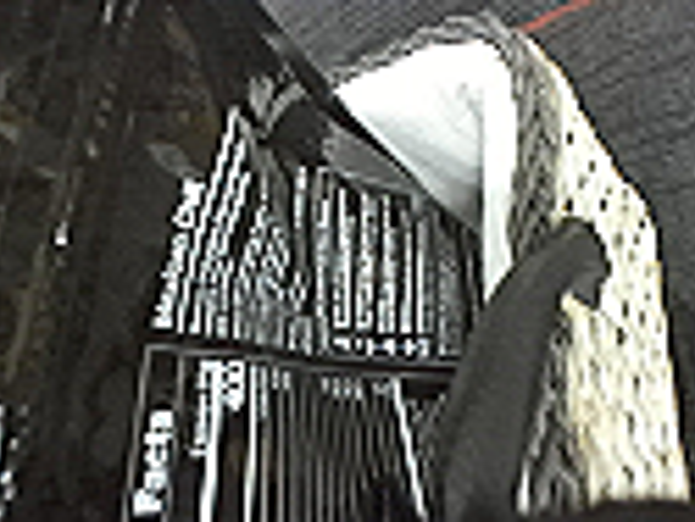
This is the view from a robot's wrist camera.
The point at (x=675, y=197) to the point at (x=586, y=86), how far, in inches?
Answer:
4 in.
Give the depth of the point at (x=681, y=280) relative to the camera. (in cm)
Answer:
37 cm.
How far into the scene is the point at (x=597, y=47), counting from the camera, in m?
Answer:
0.40 m.
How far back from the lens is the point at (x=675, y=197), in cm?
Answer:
37 cm.
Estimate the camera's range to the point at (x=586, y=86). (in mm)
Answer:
405 mm.
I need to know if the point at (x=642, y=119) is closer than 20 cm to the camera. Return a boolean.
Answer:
False
